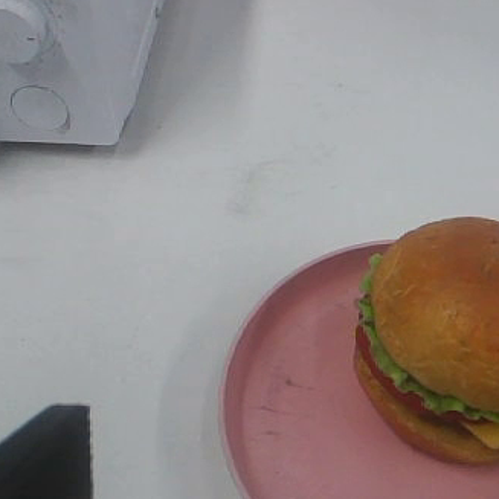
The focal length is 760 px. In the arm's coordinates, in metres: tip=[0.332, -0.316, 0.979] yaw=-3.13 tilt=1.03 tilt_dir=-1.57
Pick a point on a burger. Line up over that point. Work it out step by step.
Burger: pixel (479, 336)
Where the gripper would land: below the picture
Error right in the picture ≈ 0.079 m
Error up in the picture ≈ 0.120 m
Picture right, in the arm's axes = (cos(yaw), sin(yaw)) = (cos(-3.13), sin(-3.13)) = (-1.000, -0.012)
Picture up, in the arm's axes = (-sin(yaw), cos(yaw)) = (0.012, -1.000)
Move = error right × picture right + error up × picture up = 0.079 × (-1.000, -0.012) + 0.120 × (0.012, -1.000) = (-0.078, -0.121) m
Target = tip + move = (0.332, -0.316) + (-0.078, -0.121) = (0.254, -0.437) m
Distance to move = √((-0.078)² + (-0.121)²) = 0.144 m
Lined up to begin with (within 0.02 m)? 0.144 ≥ 0.02, so no
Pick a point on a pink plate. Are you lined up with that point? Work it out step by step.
Pink plate: pixel (310, 440)
Where the gripper would land: below the picture
Error right in the picture ≈ 0.013 m
Error up in the picture ≈ 0.115 m
Picture right, in the arm's axes = (cos(yaw), sin(yaw)) = (cos(-3.13), sin(-3.13)) = (-1.000, -0.012)
Picture up, in the arm's axes = (-sin(yaw), cos(yaw)) = (0.012, -1.000)
Move = error right × picture right + error up × picture up = 0.013 × (-1.000, -0.012) + 0.115 × (0.012, -1.000) = (-0.012, -0.115) m
Target = tip + move = (0.332, -0.316) + (-0.012, -0.115) = (0.320, -0.431) m
Distance to move = √((-0.012)² + (-0.115)²) = 0.116 m
Lined up (within 0.02 m)? 0.116 ≥ 0.02, so no
